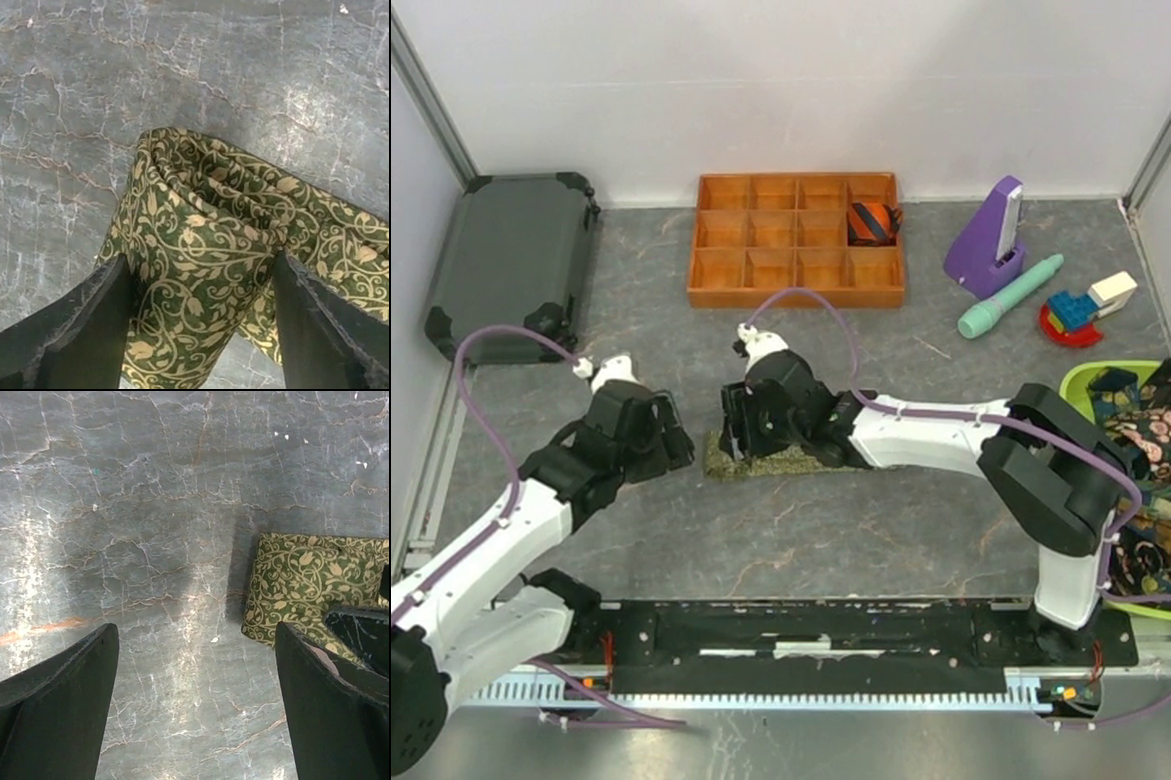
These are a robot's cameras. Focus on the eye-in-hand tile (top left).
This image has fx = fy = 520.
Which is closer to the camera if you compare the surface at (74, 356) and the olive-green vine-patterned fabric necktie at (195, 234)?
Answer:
The surface at (74, 356), it seems.
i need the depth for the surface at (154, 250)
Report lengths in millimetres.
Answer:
Looks like 142 mm.
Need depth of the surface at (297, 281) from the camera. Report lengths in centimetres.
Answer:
11.9 cm or so.
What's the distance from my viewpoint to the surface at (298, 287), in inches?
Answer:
I'd say 4.5 in.
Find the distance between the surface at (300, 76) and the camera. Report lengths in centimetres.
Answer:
18.0 cm, roughly.
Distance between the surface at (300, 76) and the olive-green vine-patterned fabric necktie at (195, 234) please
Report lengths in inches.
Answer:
About 3.0 in, straight-line.
